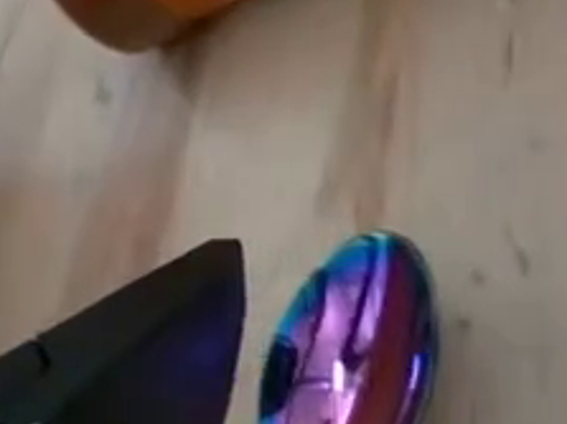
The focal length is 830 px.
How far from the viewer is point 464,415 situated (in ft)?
0.393

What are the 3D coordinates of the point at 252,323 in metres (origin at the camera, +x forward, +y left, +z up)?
(0.146, 0.005, -0.019)

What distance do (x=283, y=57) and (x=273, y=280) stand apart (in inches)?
1.95

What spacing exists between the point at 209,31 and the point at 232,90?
0.066 ft

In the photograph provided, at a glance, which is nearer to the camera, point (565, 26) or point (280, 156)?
point (565, 26)

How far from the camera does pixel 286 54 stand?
0.558ft

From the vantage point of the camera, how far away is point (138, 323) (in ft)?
0.267

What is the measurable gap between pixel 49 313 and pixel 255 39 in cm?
7.0

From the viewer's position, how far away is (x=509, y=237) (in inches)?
4.99

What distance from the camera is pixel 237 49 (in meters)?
0.178

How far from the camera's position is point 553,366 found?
115mm

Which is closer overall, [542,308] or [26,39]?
[542,308]

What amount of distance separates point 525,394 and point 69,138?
122 millimetres

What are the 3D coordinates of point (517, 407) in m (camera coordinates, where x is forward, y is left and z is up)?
(0.116, -0.033, -0.028)

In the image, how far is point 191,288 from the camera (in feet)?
0.297

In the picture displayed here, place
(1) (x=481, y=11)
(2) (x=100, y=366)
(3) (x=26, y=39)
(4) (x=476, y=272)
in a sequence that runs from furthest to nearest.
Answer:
(3) (x=26, y=39)
(1) (x=481, y=11)
(4) (x=476, y=272)
(2) (x=100, y=366)

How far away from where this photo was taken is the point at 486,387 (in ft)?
0.392

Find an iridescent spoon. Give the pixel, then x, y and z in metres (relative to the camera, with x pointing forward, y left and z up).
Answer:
(347, 366), at (0.117, -0.009, -0.021)
